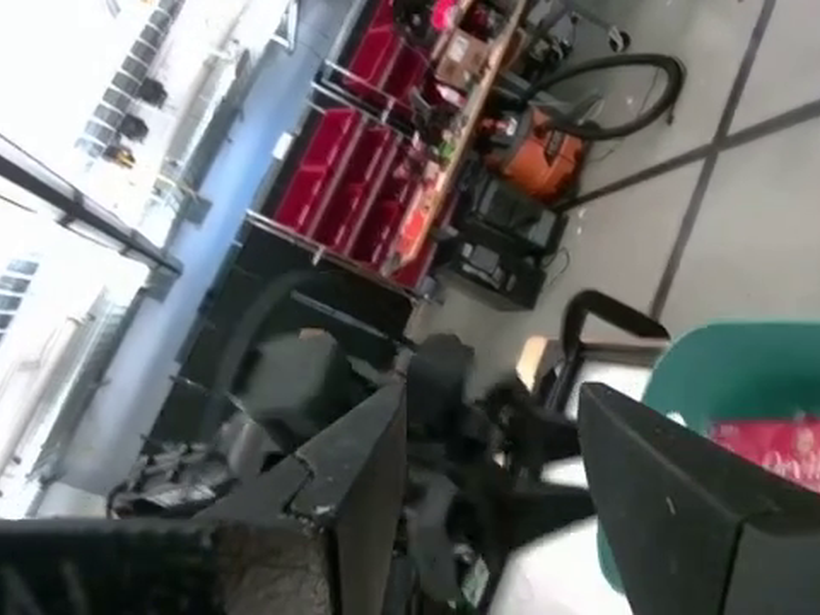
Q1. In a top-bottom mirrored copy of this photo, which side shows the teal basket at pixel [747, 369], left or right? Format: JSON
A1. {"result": "right"}

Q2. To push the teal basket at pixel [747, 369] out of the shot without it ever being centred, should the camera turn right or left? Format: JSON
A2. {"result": "left"}

